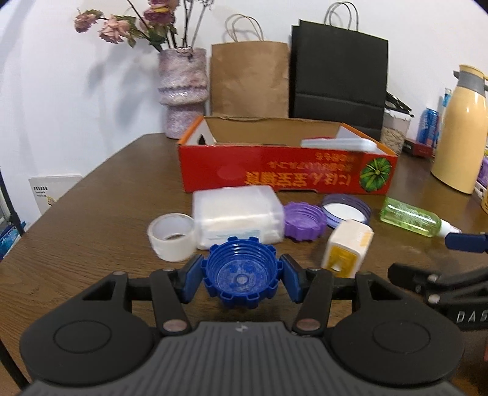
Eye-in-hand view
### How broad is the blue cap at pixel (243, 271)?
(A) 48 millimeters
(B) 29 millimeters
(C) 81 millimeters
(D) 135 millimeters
(A) 48 millimeters

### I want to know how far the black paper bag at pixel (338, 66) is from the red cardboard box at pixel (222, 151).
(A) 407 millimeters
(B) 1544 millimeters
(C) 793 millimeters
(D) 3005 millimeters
(A) 407 millimeters

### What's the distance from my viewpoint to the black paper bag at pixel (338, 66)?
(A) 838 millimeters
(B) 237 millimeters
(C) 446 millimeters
(C) 446 millimeters

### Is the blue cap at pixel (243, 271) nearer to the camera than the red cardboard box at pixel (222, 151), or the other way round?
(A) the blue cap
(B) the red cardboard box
(A) the blue cap

